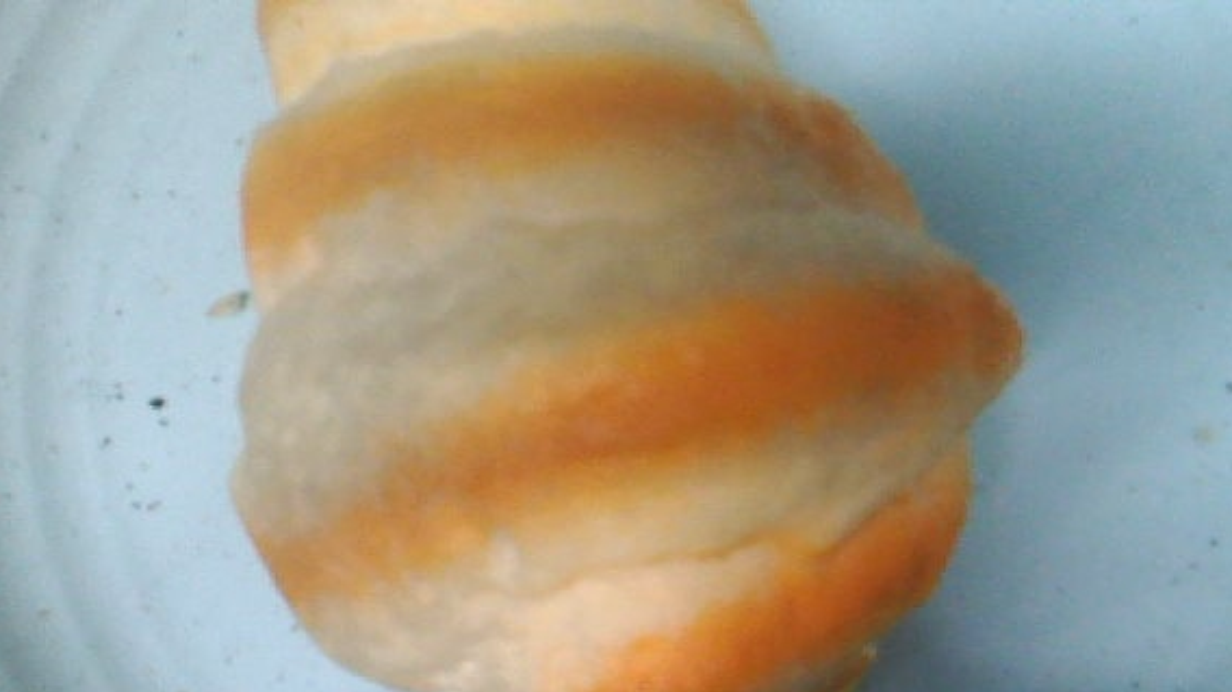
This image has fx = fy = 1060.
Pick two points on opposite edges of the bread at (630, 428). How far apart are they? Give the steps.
True size: about 7.2 cm
Edge pixels: (243, 417), (963, 439)
Size in the image = sqrt((963 - 243)^2 + (439 - 417)^2) = 720 px
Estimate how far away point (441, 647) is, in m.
0.098
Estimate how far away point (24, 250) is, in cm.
13.9
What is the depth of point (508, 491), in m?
0.089
